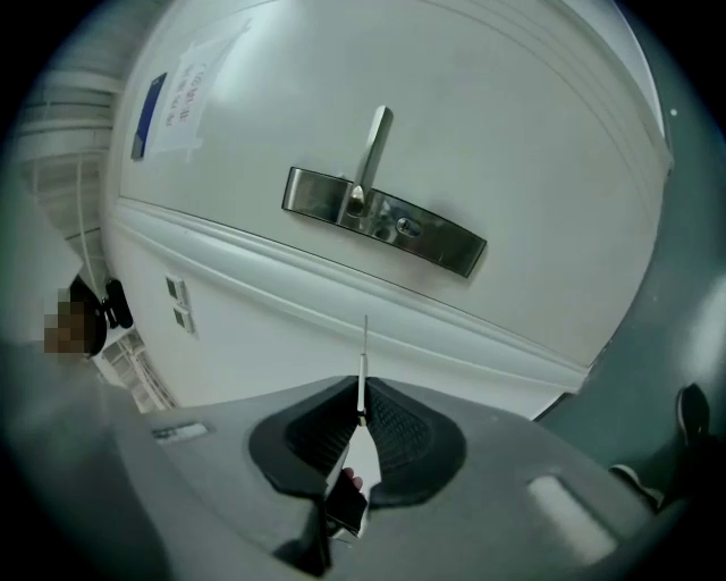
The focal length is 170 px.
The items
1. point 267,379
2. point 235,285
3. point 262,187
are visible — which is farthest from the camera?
point 267,379

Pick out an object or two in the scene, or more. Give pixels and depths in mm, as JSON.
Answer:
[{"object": "keyhole", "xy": [406, 227], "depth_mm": 235}]

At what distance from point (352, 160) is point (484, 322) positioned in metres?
0.367

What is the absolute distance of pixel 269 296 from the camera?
28.5 centimetres

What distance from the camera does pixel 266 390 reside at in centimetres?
46.4

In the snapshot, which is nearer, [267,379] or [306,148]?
[306,148]

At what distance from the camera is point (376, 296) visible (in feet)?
0.949

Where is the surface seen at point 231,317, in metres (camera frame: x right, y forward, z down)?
(-0.319, 0.352, 0.065)

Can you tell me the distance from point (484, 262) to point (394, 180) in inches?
7.67

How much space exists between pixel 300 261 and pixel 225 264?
16.3 cm

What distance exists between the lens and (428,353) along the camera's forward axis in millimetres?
302

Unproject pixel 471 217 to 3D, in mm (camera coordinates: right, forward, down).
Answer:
(162, 224, -110)

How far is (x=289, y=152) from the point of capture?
210 mm

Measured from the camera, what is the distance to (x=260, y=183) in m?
0.233

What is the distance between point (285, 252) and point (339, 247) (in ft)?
0.319

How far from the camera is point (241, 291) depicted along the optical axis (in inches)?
12.32

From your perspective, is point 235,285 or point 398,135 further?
point 235,285

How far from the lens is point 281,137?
0.655 ft
